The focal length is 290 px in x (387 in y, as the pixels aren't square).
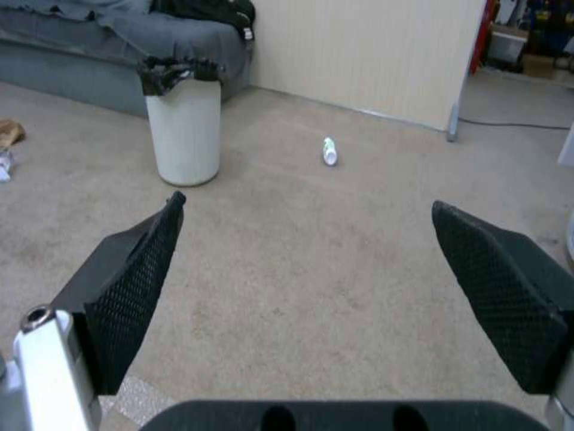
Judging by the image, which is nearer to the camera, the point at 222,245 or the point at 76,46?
the point at 222,245

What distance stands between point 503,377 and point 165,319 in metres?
0.60

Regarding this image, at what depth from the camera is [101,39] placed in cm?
122.4

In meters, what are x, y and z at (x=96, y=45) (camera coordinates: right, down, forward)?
(-0.819, -0.554, 1.243)

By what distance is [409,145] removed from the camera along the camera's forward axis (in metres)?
1.34

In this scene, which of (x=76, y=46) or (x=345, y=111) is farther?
(x=345, y=111)

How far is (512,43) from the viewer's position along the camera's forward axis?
11.157ft

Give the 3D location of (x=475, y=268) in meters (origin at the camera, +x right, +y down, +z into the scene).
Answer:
(0.062, 0.013, 0.097)

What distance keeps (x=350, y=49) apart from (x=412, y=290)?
4.147 feet

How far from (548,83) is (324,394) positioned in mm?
4125

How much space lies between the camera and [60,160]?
95.7cm

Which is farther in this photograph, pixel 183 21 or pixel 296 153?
pixel 183 21

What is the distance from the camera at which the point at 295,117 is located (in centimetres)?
150.7

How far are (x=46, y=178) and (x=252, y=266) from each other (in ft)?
2.28

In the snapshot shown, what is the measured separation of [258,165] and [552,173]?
1.25m

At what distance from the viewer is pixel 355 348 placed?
20.64 inches

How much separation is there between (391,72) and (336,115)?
336 mm

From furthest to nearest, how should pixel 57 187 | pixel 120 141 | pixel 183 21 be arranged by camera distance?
1. pixel 183 21
2. pixel 120 141
3. pixel 57 187

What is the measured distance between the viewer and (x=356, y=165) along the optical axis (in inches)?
44.06

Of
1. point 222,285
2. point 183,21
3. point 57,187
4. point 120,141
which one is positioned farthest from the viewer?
point 183,21

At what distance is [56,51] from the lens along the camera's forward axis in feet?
4.42

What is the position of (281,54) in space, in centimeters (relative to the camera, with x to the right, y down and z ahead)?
(-3.7, -73.4, 175.6)

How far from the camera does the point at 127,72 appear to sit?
4.134 ft
